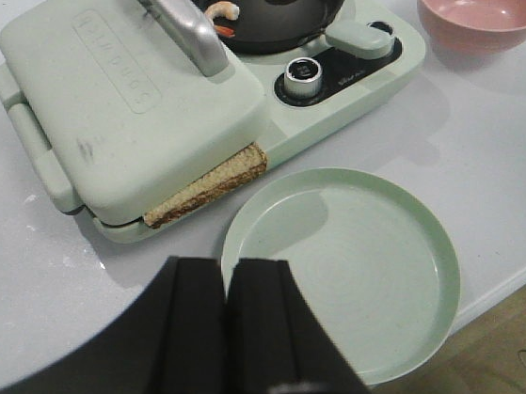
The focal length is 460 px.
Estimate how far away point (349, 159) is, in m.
0.448
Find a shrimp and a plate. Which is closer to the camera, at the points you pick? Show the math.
Shrimp: pixel (227, 9), depth ≈ 49.2 cm
Plate: pixel (370, 254), depth ≈ 38.6 cm
Depths: 38.6 < 49.2
Closer to the camera: plate
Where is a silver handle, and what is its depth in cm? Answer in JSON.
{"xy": [183, 21], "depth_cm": 34.6}
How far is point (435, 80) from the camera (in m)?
0.492
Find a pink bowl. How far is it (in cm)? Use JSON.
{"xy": [468, 17], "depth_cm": 51.9}
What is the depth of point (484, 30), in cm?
44.8
